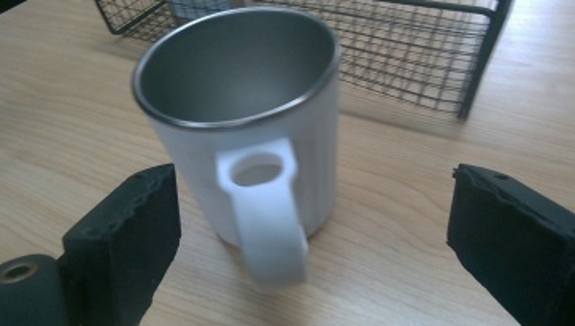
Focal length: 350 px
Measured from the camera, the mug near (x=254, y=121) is 11 centimeters away.
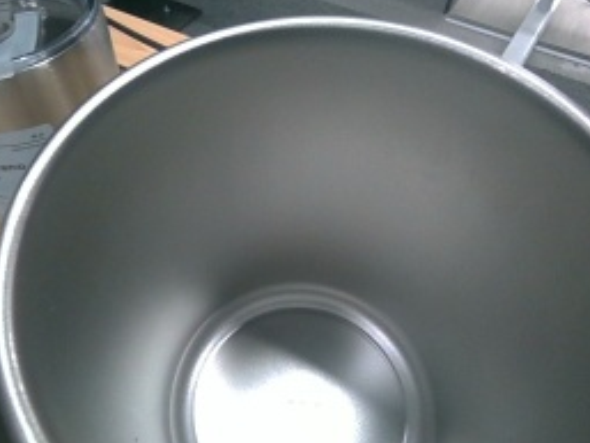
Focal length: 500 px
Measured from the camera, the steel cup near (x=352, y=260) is 12 centimeters away.
